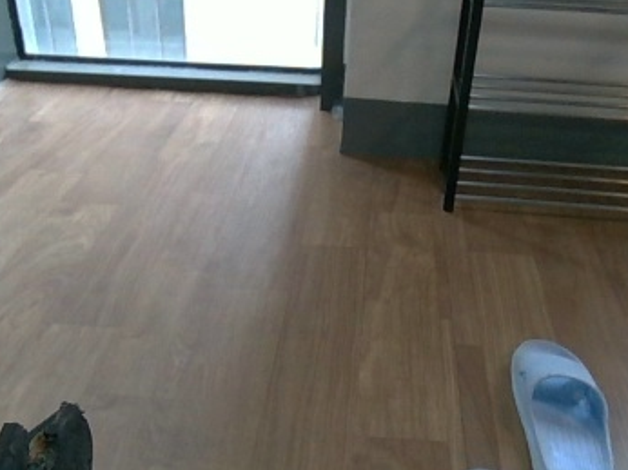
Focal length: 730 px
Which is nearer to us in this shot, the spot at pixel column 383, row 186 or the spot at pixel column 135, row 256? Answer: spot at pixel column 135, row 256
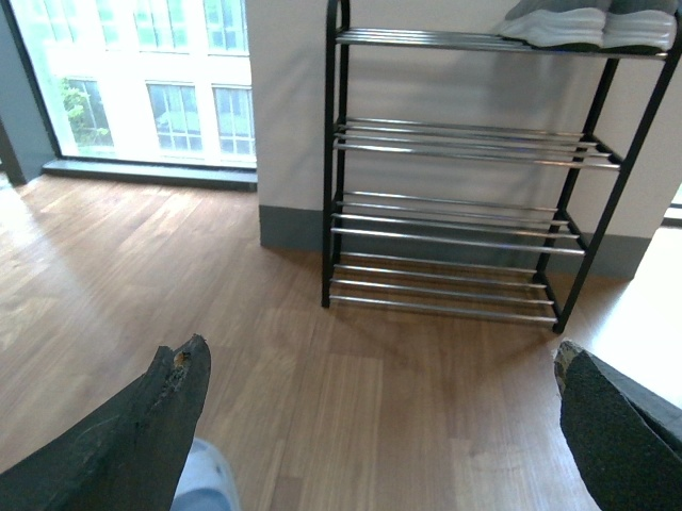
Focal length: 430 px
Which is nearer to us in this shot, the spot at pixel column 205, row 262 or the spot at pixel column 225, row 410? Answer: spot at pixel column 225, row 410
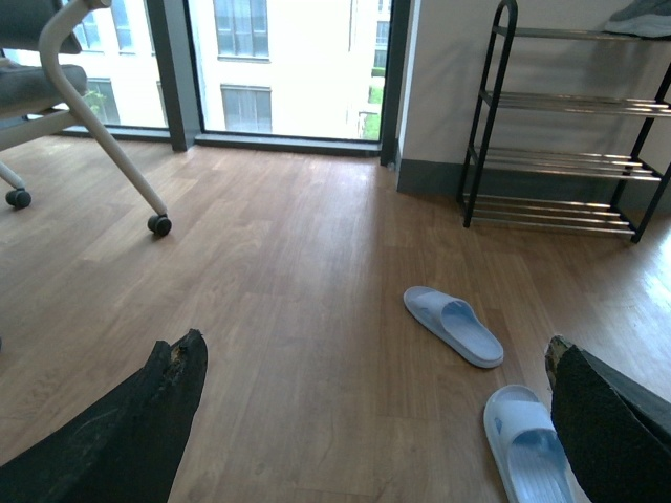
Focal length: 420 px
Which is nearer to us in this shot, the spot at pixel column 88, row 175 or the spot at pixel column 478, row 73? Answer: spot at pixel column 478, row 73
